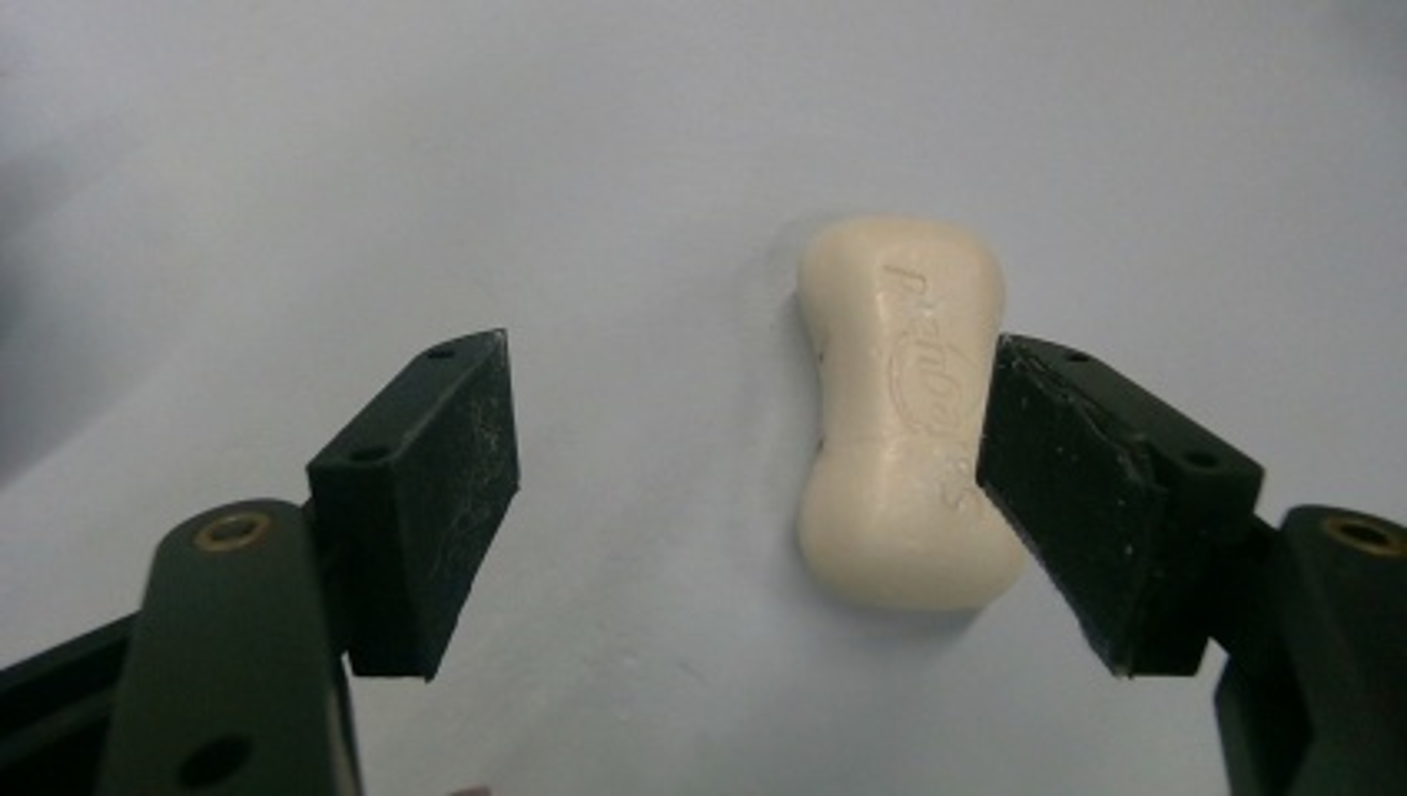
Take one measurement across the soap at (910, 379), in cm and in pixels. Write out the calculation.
Physical span ≈ 8.9 cm
Endpoints: (910, 220), (910, 608)
Apparent span = 608 - 220 = 388 px
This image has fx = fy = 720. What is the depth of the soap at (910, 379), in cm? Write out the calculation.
Depth = focal length * physical span / apparent span = 720 * 8.9 / 388 = 16.5 cm
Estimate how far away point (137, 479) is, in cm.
16.5
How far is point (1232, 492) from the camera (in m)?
0.07
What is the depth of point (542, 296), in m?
0.19
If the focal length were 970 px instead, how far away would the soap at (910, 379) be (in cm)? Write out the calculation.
Depth = focal length * physical span / apparent span = 970 * 8.9 / 388 = 22.2 cm
